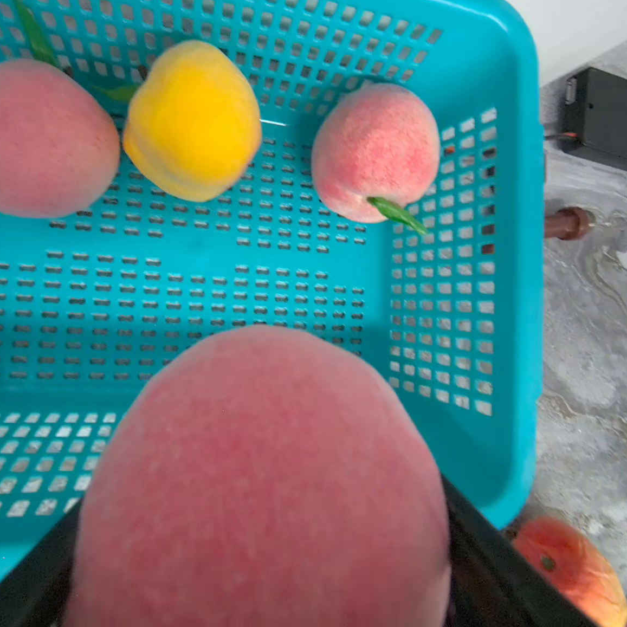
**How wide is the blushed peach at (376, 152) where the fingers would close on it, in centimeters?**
The real-world width of the blushed peach at (376, 152) is close to 7.4 centimeters.

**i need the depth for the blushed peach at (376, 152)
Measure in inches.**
From the viewpoint of this photo, the blushed peach at (376, 152) is 7.9 inches away.

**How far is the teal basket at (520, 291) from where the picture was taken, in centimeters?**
Seen from the camera, the teal basket at (520, 291) lies at a depth of 19.1 centimeters.

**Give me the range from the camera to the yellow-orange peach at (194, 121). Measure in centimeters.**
Measured from the camera, the yellow-orange peach at (194, 121) is 18.0 centimeters away.

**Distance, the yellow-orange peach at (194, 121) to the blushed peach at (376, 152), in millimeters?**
The distance from the yellow-orange peach at (194, 121) to the blushed peach at (376, 152) is 99 millimeters.

